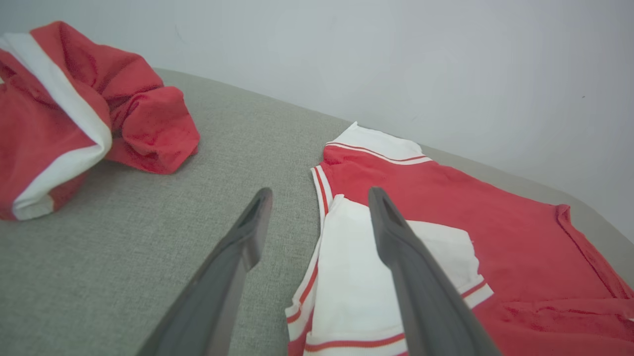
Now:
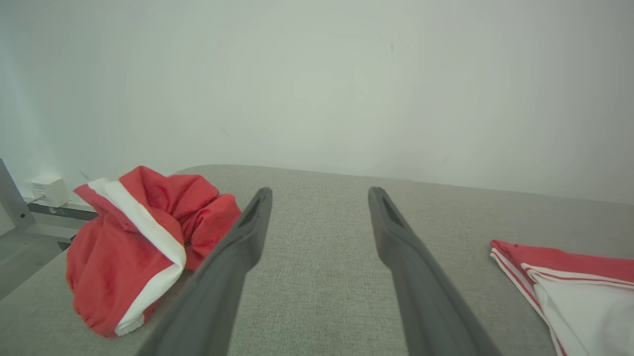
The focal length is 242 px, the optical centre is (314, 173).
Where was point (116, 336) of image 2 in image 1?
[15, 219]
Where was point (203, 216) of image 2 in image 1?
[139, 102]
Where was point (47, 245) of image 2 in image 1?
out of view
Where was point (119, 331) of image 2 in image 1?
[17, 212]
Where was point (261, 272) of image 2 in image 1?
[206, 179]
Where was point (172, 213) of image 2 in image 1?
[100, 92]
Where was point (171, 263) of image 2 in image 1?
[92, 143]
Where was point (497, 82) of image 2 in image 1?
[481, 49]
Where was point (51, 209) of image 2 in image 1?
out of view
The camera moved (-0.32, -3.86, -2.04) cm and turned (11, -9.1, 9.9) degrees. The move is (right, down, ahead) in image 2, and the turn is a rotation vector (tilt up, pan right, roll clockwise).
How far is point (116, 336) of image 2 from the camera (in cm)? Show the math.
Match in image 1: (15, 219)
Lens distortion: too large to triangulate
Depth ≈ 18.6 cm
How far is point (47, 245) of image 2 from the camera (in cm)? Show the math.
Match in image 1: out of view, so can't triangulate
Depth ≈ 70.6 cm
